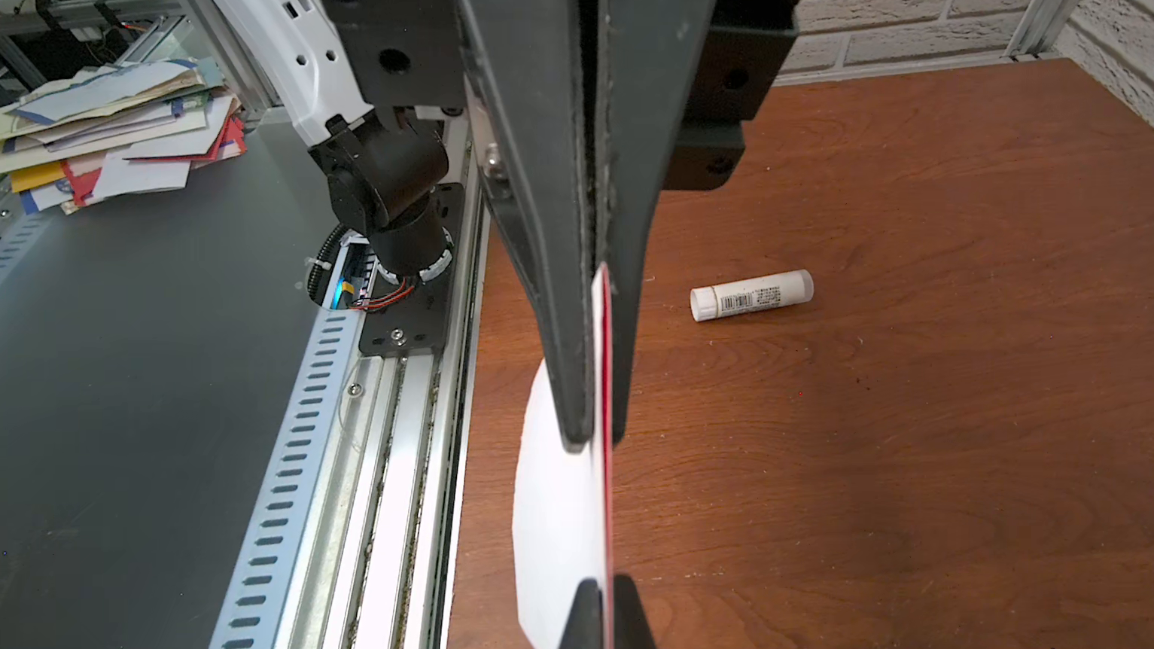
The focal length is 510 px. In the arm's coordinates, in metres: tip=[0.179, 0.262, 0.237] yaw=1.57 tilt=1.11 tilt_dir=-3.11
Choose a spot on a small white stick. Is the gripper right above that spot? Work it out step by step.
Small white stick: pixel (751, 294)
Spot straight below the gripper: (598, 606)
Error right in the image ≈ 0.109 m
Error up in the image ≈ 0.241 m
Image right, in the arm's axes = (cos(yaw), sin(yaw)) = (cos(1.57), sin(1.57)) = (0.001, 1.000)
Image up, in the arm's axes = (-sin(yaw), cos(yaw)) = (-1.000, 0.001)
Move = error right * image right + error up * image up = 0.109 * (0.001, 1.000) + 0.241 * (-1.000, 0.001) = (-0.241, 0.109) m
Target = tip + move = (0.179, 0.262) + (-0.241, 0.109) = (-0.062, 0.371) m
Distance to move = sqrt((-0.241)^2 + 0.109^2) = 0.265 m
Lined up (within 0.02 m)? 0.265 >= 0.02, so no
